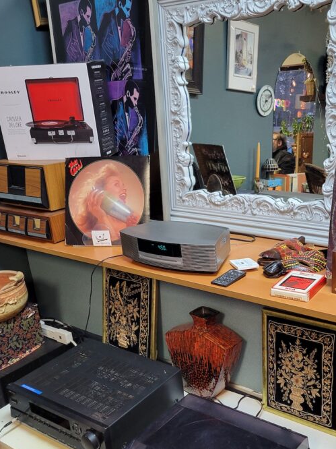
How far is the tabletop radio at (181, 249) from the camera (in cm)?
161.8
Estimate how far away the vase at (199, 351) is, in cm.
170.9
